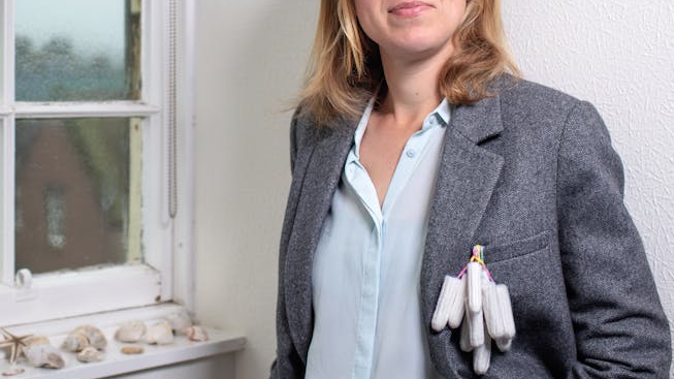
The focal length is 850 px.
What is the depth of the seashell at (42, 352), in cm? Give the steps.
Edge pixels: (23, 354), (62, 354)
Actual size ≈ 7.9 cm
Apparent size = 62 − 23 = 39 px
Distance from the camera = focal length × actual size ÷ apparent size = 850 × 7.9 ÷ 39 = 172.2 cm
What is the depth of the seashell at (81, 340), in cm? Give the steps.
Edge pixels: (61, 344), (107, 340)
Actual size ≈ 9.8 cm
Apparent size = √((107 − 61)² + (344 − 340)²) = 46 px
Distance from the camera = focal length × actual size ÷ apparent size = 850 × 9.8 ÷ 46 = 181.1 cm
